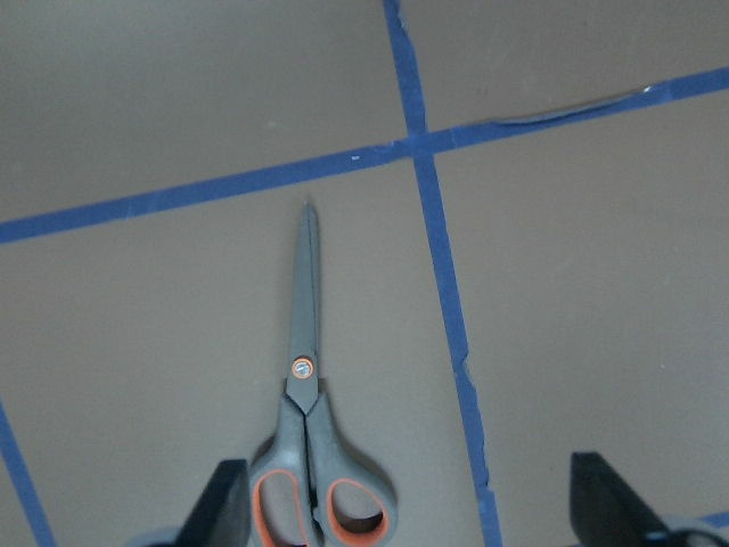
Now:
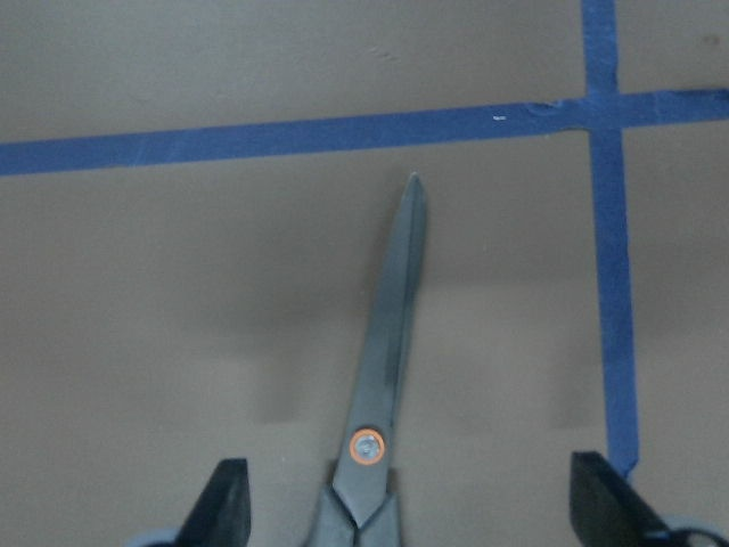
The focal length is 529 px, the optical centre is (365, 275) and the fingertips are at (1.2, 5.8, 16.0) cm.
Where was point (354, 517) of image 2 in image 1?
[301, 408]
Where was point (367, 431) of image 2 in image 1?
[301, 359]
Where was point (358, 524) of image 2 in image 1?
[304, 412]
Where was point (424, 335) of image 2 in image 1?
[328, 298]
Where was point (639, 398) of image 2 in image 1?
[464, 316]
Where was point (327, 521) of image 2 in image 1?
[286, 413]
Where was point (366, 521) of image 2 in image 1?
[309, 410]
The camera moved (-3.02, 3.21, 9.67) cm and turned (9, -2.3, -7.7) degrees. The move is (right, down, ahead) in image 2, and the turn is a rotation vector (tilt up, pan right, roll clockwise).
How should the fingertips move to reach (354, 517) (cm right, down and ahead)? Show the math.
Same point in image 1: (301, 408)
Lens distortion: small
Corrected for the turn = (301, 408) rotated by (-9, 2.3, 7.7) degrees = (296, 491)
Shift in x = 296 - 354 = -58 px
Pixels from centre = 296 - 365 = -69 px
Depth = (focal length * move right - pixels from centre * move ahead) / shift = (529 * (-3.02) - (-69) * 9.67) / (-58) = (-1597.58 - (-667.23)) / (-58) = -930.35 / (-58) = 16.0 cm
Right of the camera = (x - centre x) * depth / focal length = (354 - 365) * 16.0 / 529 = -0.3 cm
Down from the camera = (y - centre y) * depth / focal length = (517 - 275) * 16.0 / 529 = 7.3 cm
From the fingertips = (right, down, depth) - fingertips = (-0.3, 7.3, 16.0) - (1.2, 5.8, 16.0) = (-1.5, 1.5, 0.0) cm
Between the fingers? maybe
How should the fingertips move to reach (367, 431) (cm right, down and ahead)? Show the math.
Same point in image 1: (301, 359)
Lens distortion: small
Corrected for the turn = (301, 359) rotated by (-9, 2.3, 7.7) degrees = (304, 438)
Shift in x = 304 - 367 = -63 px
Pixels from centre = 304 - 365 = -61 px
Depth = (focal length * move right - pixels from centre * move ahead) / shift = (529 * (-3.02) - (-61) * 9.67) / (-63) = (-1597.58 - (-589.87)) / (-63) = -1007.71 / (-63) = 16.0 cm
Right of the camera = (x - centre x) * depth / focal length = (367 - 365) * 16.0 / 529 = 0.1 cm
Down from the camera = (y - centre y) * depth / focal length = (431 - 275) * 16.0 / 529 = 4.7 cm
From the fingertips = (right, down, depth) - fingertips = (0.1, 4.7, 16.0) - (1.2, 5.8, 16.0) = (-1.1, -1.1, 0.0) cm
Between the fingers? maybe
